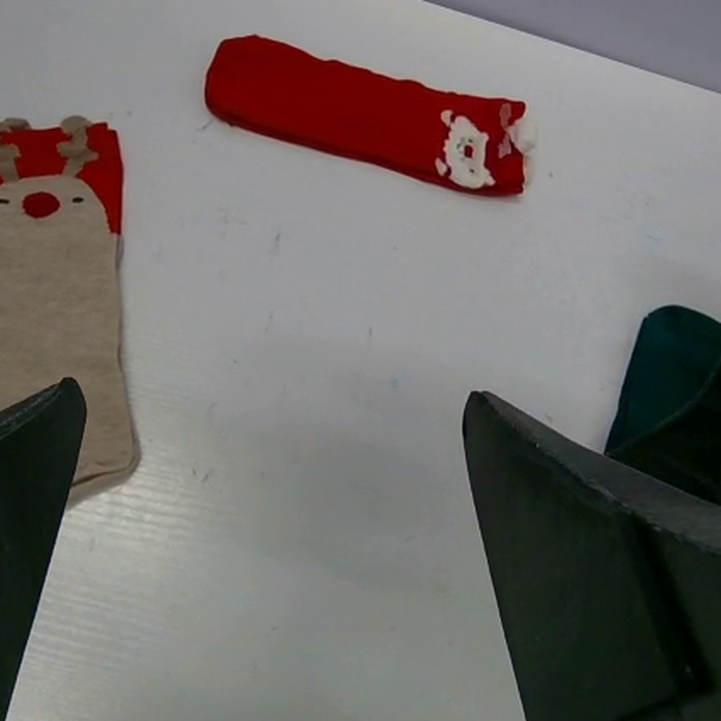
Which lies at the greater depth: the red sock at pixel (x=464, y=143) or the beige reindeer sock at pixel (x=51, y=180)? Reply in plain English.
When the red sock at pixel (x=464, y=143) and the beige reindeer sock at pixel (x=51, y=180) are compared by camera distance, the farther is the red sock.
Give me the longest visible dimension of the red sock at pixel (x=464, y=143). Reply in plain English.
The actual length of the red sock at pixel (x=464, y=143) is close to 23.9 centimeters.
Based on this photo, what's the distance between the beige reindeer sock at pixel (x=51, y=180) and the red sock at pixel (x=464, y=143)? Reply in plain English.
Going straight from the beige reindeer sock at pixel (x=51, y=180) to the red sock at pixel (x=464, y=143) covers 28.9 centimeters.
